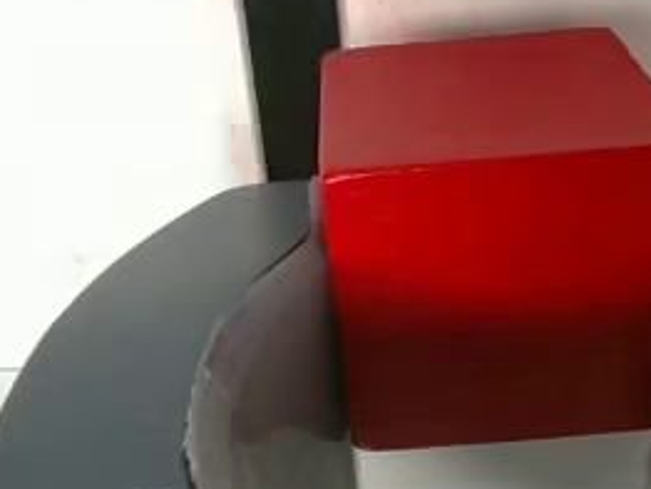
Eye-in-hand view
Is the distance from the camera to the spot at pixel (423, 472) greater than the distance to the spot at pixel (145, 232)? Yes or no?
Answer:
yes
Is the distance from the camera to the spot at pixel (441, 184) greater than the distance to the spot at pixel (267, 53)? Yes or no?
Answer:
no
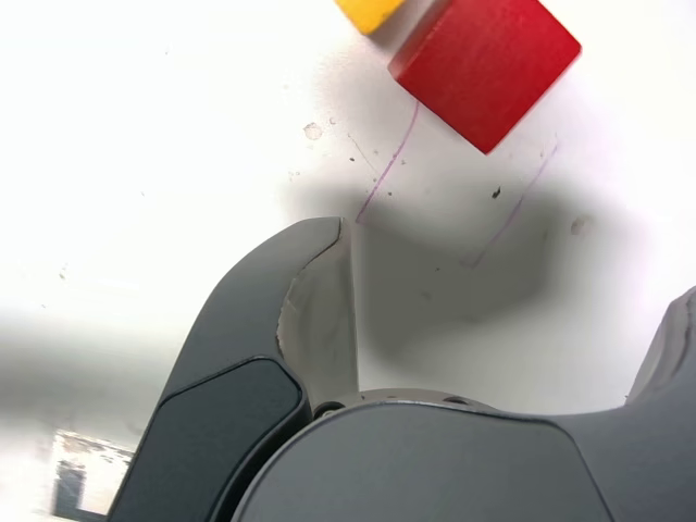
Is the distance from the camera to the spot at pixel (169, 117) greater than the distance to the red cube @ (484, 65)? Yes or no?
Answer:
yes
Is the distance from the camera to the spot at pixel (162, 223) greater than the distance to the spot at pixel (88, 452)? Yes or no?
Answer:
no
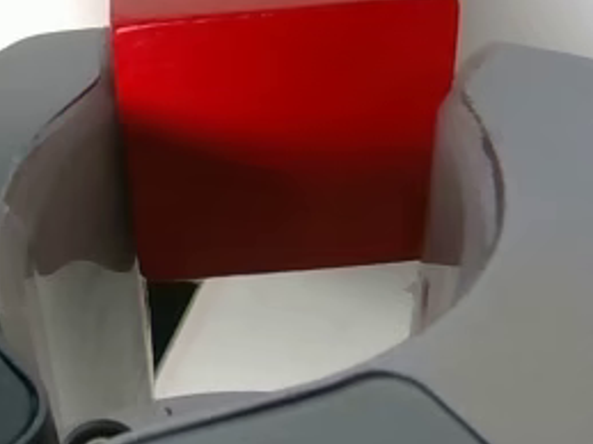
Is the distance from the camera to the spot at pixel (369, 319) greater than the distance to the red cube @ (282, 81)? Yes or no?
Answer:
yes
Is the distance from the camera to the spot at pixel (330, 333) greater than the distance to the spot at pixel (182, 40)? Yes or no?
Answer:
yes
